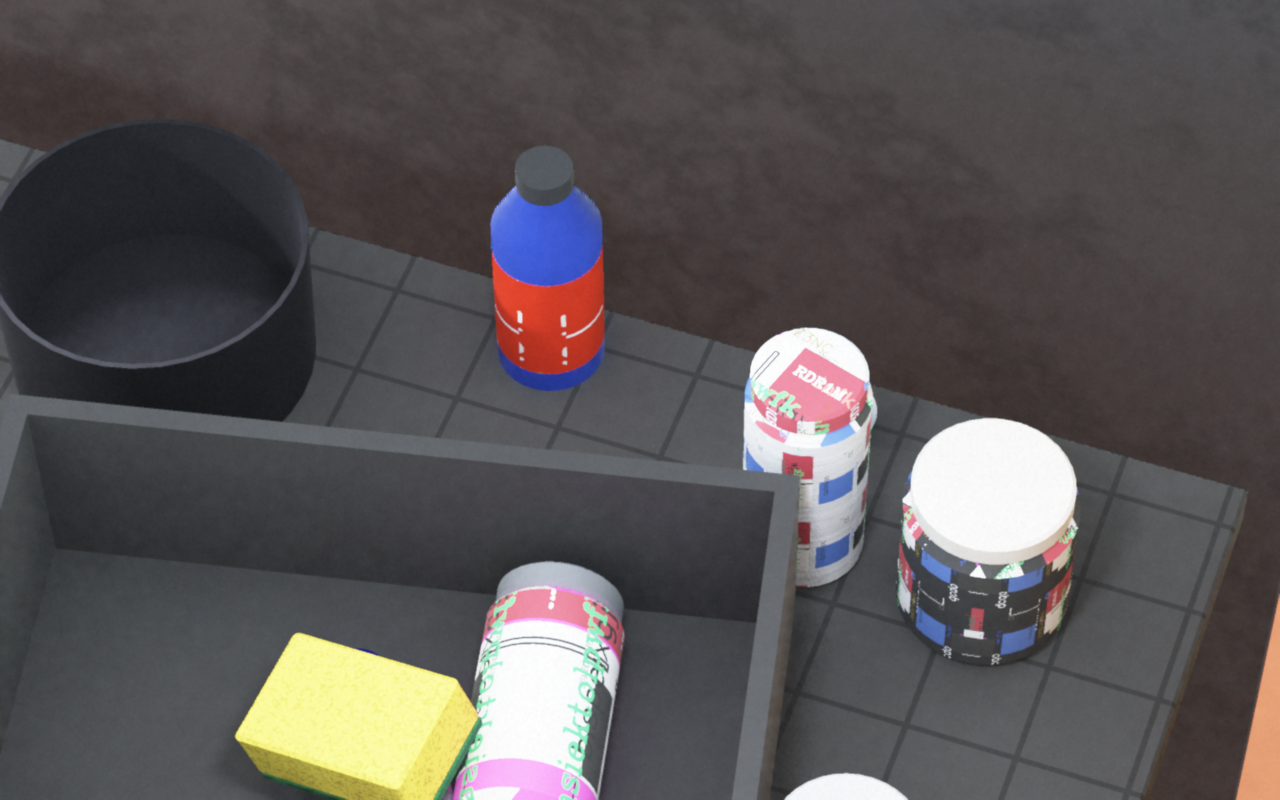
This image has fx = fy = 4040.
the bottle located at 548,275 camera depth ... 7 feet
camera range to the point at 139,500 ... 7 feet
lens-to-pot located at 158,273 distance ... 7 feet
depth of the jar located at 545,686 ... 6 feet
depth of the point at 70,799 ... 7 feet
the point at 204,234 depth ... 7 feet
